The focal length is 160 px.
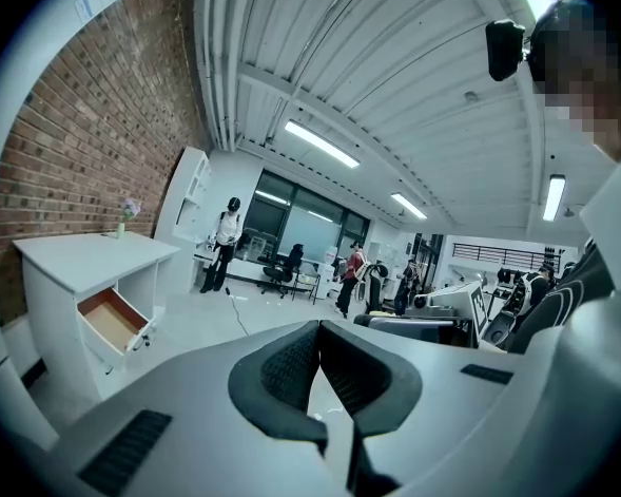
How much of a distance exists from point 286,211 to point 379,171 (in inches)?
94.62

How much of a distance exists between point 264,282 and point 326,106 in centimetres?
355.2

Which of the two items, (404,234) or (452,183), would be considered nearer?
(452,183)

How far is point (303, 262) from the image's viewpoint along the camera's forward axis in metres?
3.778

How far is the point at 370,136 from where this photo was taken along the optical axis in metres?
1.978

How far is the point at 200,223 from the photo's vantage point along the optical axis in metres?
2.905

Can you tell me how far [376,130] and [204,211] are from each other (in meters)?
3.453

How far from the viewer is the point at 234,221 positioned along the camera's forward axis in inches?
92.74

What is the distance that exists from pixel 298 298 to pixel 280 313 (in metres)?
1.040

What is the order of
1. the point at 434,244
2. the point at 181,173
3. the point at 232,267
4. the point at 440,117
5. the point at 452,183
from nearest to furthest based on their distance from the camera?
the point at 440,117 → the point at 181,173 → the point at 452,183 → the point at 232,267 → the point at 434,244

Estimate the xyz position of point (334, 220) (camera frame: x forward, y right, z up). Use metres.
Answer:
(4.624, 0.718, 0.849)

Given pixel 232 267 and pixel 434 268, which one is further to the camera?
pixel 434 268

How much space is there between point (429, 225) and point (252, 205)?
490.6 cm

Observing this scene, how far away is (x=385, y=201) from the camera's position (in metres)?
4.003

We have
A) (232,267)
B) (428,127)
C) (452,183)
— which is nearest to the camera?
(428,127)

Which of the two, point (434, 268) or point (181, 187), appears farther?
point (434, 268)

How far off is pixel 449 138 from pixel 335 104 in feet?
5.247

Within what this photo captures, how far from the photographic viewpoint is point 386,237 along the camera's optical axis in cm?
459.6

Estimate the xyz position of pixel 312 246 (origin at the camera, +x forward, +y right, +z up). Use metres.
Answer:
(4.421, 0.058, 0.059)

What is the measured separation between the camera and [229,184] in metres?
3.074

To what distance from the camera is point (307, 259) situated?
4387mm

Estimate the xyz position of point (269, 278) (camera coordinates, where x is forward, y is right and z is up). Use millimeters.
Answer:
(3672, -971, -699)

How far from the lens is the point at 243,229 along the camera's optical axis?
11.991 ft
